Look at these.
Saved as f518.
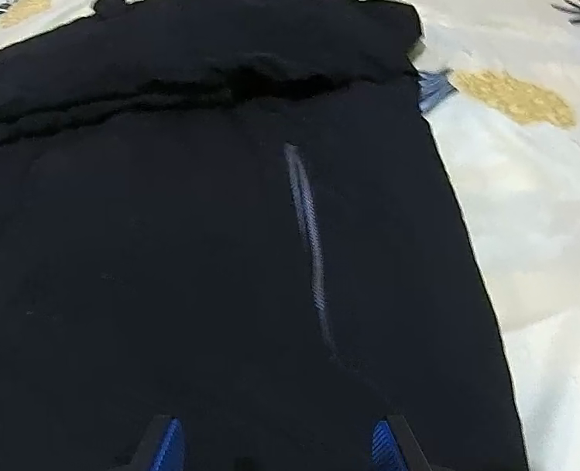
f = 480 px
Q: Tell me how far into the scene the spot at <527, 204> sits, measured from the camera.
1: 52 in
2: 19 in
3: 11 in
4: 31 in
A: 3: 11 in
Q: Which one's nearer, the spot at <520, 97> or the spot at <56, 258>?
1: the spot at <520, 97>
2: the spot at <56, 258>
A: 2: the spot at <56, 258>
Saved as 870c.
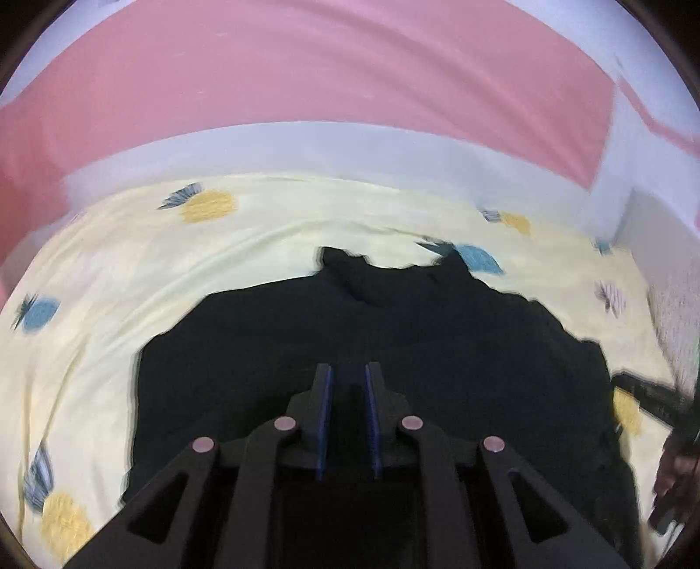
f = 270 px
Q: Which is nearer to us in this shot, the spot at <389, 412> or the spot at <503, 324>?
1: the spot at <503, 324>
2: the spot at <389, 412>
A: 2: the spot at <389, 412>
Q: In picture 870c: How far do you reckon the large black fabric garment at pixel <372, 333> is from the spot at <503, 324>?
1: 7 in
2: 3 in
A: 1: 7 in
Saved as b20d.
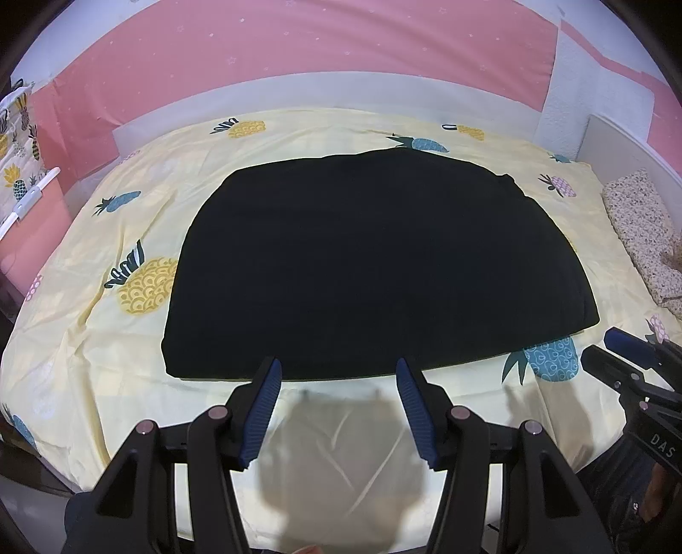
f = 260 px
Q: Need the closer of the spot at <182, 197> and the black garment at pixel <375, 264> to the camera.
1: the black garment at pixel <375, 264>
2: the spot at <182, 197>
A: 1: the black garment at pixel <375, 264>
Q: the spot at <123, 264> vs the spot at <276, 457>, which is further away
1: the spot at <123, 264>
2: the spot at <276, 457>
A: 1: the spot at <123, 264>
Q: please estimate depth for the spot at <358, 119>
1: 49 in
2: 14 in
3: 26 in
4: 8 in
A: 3: 26 in
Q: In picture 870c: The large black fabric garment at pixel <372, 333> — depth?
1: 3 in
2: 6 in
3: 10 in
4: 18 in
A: 3: 10 in
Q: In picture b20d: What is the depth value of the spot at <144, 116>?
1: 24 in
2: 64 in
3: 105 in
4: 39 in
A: 1: 24 in
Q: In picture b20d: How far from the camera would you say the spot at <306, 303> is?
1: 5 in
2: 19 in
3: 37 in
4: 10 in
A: 4: 10 in
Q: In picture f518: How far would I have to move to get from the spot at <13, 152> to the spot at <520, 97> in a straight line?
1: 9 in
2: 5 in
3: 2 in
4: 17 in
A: 4: 17 in
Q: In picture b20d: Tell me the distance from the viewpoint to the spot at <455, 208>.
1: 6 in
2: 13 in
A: 2: 13 in
